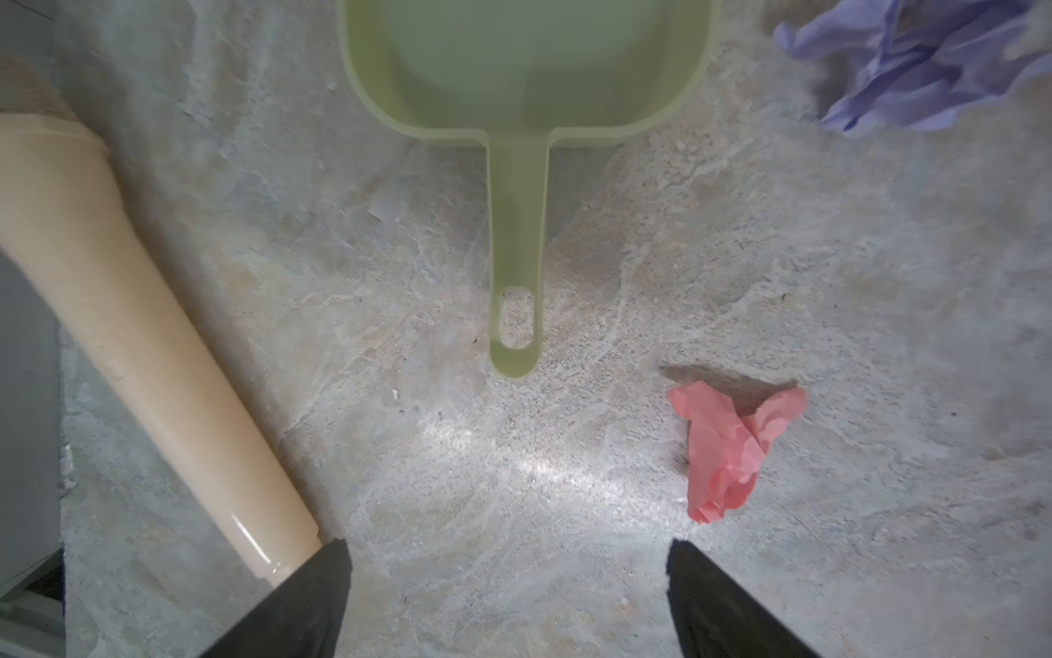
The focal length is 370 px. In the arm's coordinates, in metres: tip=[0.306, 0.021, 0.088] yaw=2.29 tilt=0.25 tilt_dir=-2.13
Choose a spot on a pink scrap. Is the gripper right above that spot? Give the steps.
Pink scrap: pixel (729, 450)
Where the gripper would land: (517, 423)
Gap right in the picture ≈ 0.086 m
Gap up in the picture ≈ 0.001 m
Picture right, in the arm's axes = (cos(yaw), sin(yaw)) = (cos(2.29), sin(2.29)) = (-0.659, 0.752)
Picture up, in the arm's axes = (-sin(yaw), cos(yaw)) = (-0.752, -0.659)
Move = gap right × picture right + gap up × picture up = 0.086 × (-0.659, 0.752) + 0.001 × (-0.752, -0.659) = (-0.057, 0.064) m
Target = tip + move = (0.306, 0.021) + (-0.057, 0.064) = (0.249, 0.085) m
Distance to move = √((-0.057)² + 0.064²) = 0.086 m
Lined up (within 0.02 m)? 0.086 ≥ 0.02, so no
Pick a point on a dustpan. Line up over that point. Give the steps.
Dustpan: pixel (518, 69)
Where the gripper would land: (517, 423)
Gap right in the picture ≈ 0.001 m
Gap up in the picture ≈ 0.136 m
Picture right, in the arm's axes = (cos(yaw), sin(yaw)) = (cos(2.29), sin(2.29)) = (-0.659, 0.752)
Picture up, in the arm's axes = (-sin(yaw), cos(yaw)) = (-0.752, -0.659)
Move = gap right × picture right + gap up × picture up = 0.001 × (-0.659, 0.752) + 0.136 × (-0.752, -0.659) = (-0.103, -0.089) m
Target = tip + move = (0.306, 0.021) + (-0.103, -0.089) = (0.203, -0.068) m
Distance to move = √((-0.103)² + (-0.089)²) = 0.136 m
Lined up to begin with (within 0.02 m)? 0.136 ≥ 0.02, so no
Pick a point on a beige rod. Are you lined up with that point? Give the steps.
Beige rod: pixel (130, 341)
Where the gripper would land: (517, 423)
Gap right in the picture ≈ -0.150 m
Gap up in the picture ≈ 0.042 m
Picture right, in the arm's axes = (cos(yaw), sin(yaw)) = (cos(2.29), sin(2.29)) = (-0.659, 0.752)
Picture up, in the arm's axes = (-sin(yaw), cos(yaw)) = (-0.752, -0.659)
Move = gap right × picture right + gap up × picture up = -0.150 × (-0.659, 0.752) + 0.042 × (-0.752, -0.659) = (0.067, -0.140) m
Target = tip + move = (0.306, 0.021) + (0.067, -0.140) = (0.373, -0.119) m
Distance to move = √(0.067² + (-0.140)²) = 0.155 m
Lined up (within 0.02 m)? 0.155 ≥ 0.02, so no
